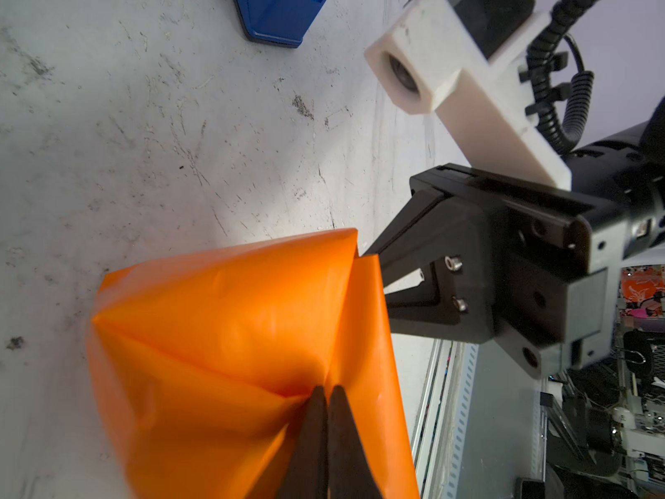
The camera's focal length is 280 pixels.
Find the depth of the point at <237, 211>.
0.222 m
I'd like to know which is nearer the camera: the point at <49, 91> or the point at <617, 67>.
The point at <49, 91>
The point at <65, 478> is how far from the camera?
0.145 m
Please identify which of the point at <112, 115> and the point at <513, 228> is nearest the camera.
The point at <513, 228>
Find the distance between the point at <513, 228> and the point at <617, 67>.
0.612 m
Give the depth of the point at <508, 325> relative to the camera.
0.124 m
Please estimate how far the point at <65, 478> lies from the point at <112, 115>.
0.191 m
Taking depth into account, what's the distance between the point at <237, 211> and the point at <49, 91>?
0.120 m
